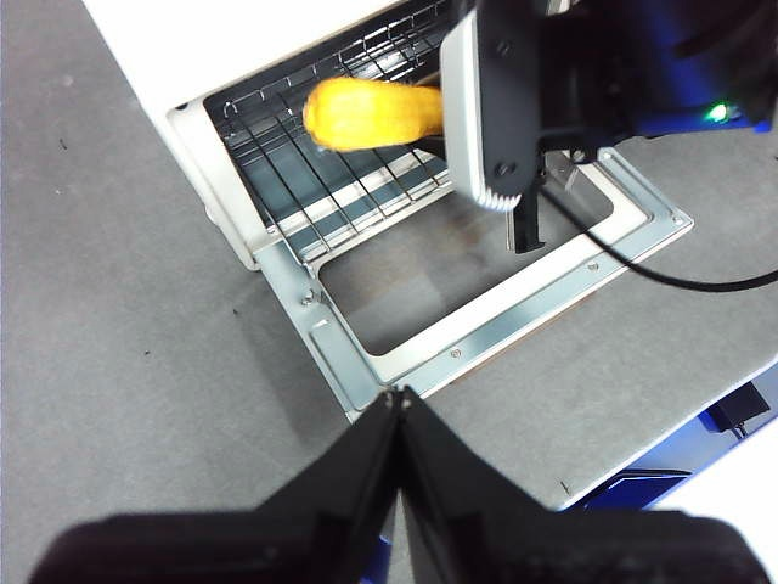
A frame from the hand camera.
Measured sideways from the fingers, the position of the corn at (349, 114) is 2 centimetres left.
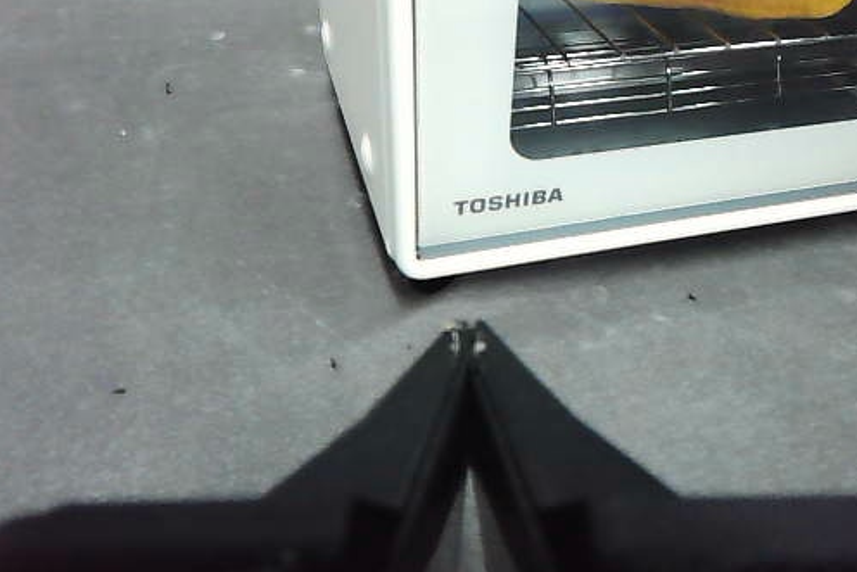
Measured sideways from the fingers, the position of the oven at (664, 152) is 7 centimetres right.
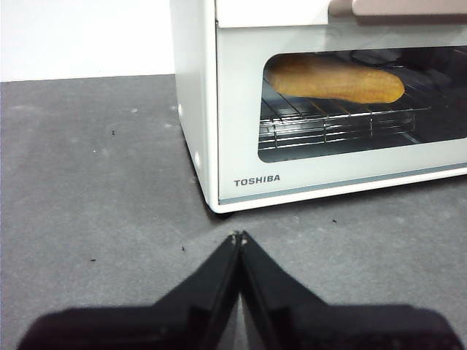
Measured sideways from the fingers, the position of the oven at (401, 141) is 15 centimetres right.
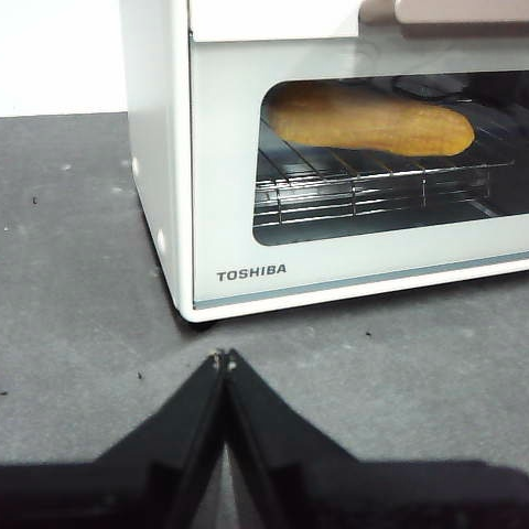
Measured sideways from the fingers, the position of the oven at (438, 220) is 13 centimetres right.
